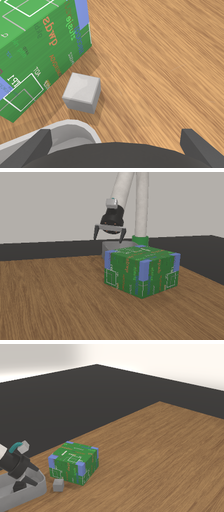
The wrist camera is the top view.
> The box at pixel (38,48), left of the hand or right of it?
left
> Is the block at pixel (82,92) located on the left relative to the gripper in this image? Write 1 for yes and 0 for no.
1
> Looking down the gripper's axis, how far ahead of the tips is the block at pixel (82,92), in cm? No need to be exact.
8 cm
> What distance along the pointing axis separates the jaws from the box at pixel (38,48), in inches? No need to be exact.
3 in
